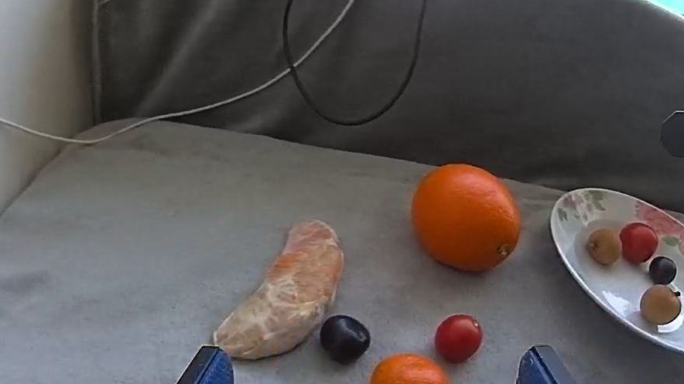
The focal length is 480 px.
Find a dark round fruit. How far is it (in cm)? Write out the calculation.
Pixel: (344, 339)
Opposite edges: (326, 320), (361, 355)
Apparent span = √((361 − 326)² + (355 − 320)²) = 49 px
Actual span ≈ 2.4 cm
Depth = focal length × actual span / apparent span = 480 × 2.4 / 49 = 23.5 cm
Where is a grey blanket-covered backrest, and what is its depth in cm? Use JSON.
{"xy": [550, 74], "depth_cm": 37.2}
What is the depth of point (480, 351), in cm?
25.0
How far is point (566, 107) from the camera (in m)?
0.391
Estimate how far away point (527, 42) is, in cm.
35.4
